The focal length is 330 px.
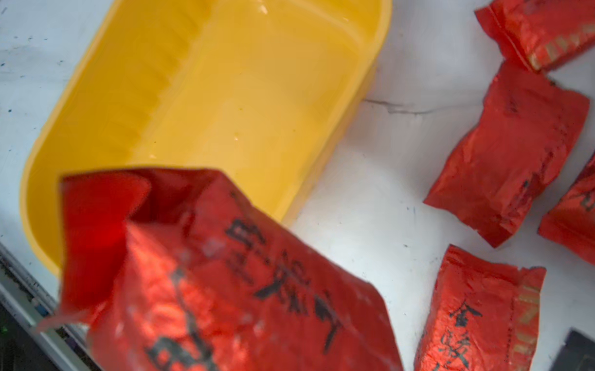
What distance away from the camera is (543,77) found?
18.9cm

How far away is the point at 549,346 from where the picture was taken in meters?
0.182

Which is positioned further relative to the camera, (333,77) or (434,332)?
(333,77)

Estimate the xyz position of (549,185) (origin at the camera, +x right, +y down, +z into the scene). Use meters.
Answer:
(0.159, 0.000, 0.194)

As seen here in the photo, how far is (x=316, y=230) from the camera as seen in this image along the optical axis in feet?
0.755

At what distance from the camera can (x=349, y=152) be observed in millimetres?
232

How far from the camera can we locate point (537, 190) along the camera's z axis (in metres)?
0.179

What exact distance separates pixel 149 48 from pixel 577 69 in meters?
0.288

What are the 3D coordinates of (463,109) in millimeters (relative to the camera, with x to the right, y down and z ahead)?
(112, -48, 215)

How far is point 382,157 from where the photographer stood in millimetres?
225

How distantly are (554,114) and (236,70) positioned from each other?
0.215 metres

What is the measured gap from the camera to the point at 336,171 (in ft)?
0.762

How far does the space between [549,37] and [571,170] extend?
2.99 inches

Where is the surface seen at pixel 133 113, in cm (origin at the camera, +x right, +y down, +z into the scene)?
(-12.3, -4.9, 26.0)

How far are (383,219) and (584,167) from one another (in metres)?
0.122

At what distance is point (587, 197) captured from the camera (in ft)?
0.547

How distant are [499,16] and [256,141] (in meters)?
0.179

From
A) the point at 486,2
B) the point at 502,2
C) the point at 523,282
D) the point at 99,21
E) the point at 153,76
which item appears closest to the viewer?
the point at 523,282

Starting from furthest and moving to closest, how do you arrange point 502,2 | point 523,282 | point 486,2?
point 486,2 → point 502,2 → point 523,282

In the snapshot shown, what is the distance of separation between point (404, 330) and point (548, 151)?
0.131 metres

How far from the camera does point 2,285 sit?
0.300 meters

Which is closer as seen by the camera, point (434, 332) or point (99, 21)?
point (434, 332)

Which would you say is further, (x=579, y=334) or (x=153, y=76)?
(x=153, y=76)
